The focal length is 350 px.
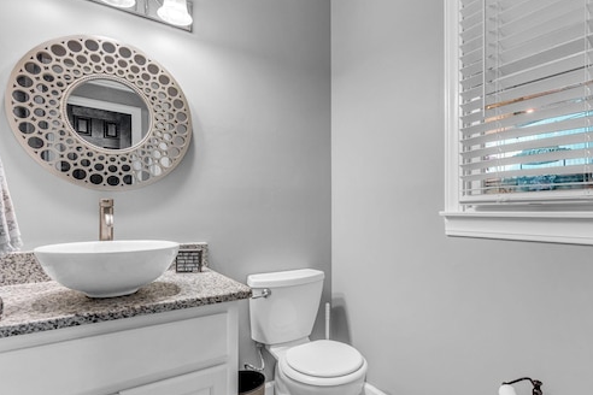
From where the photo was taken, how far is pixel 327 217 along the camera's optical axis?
7.27ft

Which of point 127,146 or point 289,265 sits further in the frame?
point 289,265

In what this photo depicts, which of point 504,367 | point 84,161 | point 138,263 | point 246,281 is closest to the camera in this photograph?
point 138,263

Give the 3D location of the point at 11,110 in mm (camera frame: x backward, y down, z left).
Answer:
(-1423, -332, 1089)

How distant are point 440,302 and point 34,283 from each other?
1667 mm

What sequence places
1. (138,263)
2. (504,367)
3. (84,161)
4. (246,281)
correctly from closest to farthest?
1. (138,263)
2. (504,367)
3. (84,161)
4. (246,281)

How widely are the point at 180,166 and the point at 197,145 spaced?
0.14 metres

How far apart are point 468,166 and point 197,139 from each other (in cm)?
129

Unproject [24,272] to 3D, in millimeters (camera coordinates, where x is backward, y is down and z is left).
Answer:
(-1387, 291, 1034)

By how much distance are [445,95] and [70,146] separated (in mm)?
1620

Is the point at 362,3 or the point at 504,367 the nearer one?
the point at 504,367

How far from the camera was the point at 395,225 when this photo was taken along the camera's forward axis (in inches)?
69.5

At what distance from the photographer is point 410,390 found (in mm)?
1657

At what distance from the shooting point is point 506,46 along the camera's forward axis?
4.34 ft

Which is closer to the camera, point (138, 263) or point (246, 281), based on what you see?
point (138, 263)

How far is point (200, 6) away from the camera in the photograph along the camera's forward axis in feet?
6.03

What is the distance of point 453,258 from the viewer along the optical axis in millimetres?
1466

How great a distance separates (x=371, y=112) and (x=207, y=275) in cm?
122

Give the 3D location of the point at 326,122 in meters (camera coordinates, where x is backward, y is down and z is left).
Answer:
(-2.23, -0.48, -0.20)

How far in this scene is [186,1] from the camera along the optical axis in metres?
1.73

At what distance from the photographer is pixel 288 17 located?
211 centimetres

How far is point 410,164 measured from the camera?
1.69m

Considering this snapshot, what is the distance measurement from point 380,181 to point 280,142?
2.06 feet
